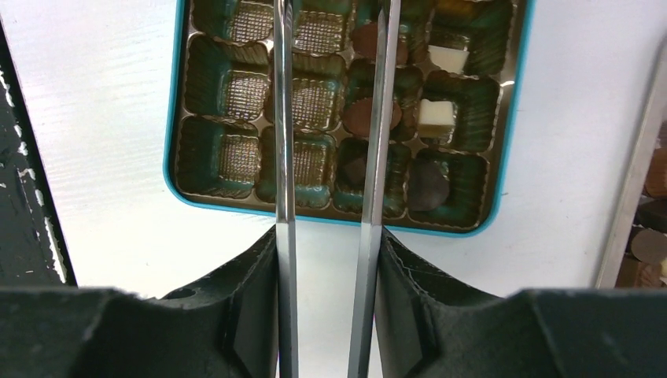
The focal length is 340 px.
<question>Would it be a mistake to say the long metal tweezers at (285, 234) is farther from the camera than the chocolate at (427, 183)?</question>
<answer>yes</answer>
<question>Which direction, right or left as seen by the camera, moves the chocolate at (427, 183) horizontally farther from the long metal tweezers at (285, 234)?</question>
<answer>right</answer>
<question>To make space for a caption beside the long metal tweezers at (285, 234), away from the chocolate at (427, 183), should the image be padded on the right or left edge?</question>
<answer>left</answer>
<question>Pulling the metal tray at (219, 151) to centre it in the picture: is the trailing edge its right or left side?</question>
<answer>left</answer>
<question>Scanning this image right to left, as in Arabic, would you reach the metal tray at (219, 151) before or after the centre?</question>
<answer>after</answer>
